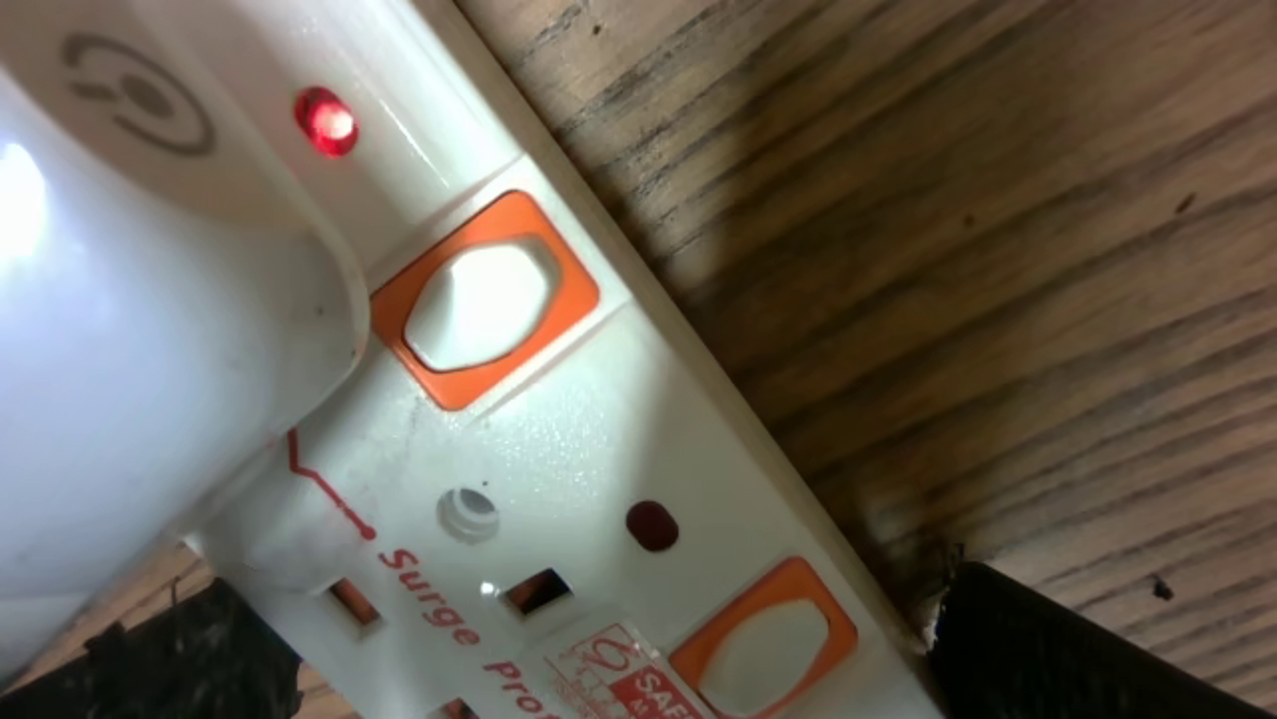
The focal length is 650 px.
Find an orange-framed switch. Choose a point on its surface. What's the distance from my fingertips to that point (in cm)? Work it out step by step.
Where the fingertips would meet: at (631, 594), depth ≈ 9.5 cm
Orange-framed switch: at (479, 300), depth ≈ 6.9 cm
Ahead = object depth − fingertip depth = 6.9 − 9.5 = -2.6 cm
Right of the fingertips ≈ -1.6 cm
Down from the fingertips ≈ -4.1 cm
Distance = √(ahead² + right² + down²) = √((-2.6)² + (-1.6)² + (-4.1)²) = 5.1 cm
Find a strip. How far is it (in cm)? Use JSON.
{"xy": [579, 522], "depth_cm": 7.6}
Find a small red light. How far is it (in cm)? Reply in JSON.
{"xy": [326, 122], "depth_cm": 6.4}
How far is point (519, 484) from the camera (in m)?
0.07
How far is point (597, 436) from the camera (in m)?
0.07
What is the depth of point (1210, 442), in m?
0.09
